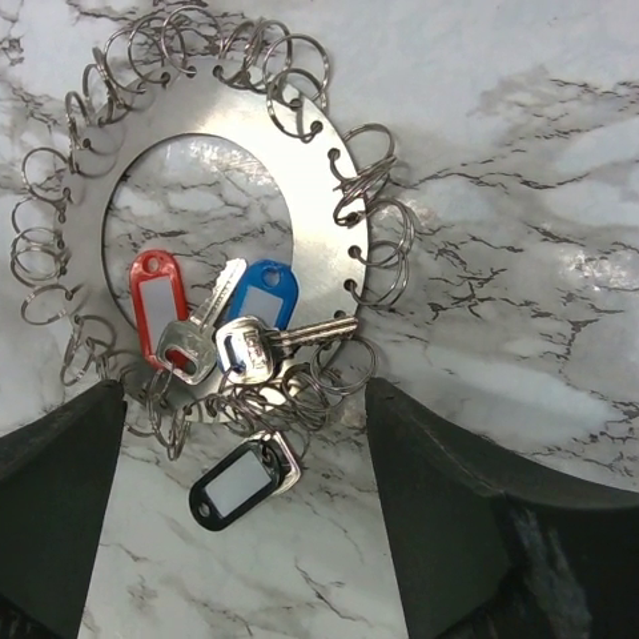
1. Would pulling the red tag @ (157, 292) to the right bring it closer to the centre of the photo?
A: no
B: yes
B
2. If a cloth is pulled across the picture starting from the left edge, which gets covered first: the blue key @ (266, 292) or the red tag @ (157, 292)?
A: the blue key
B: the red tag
B
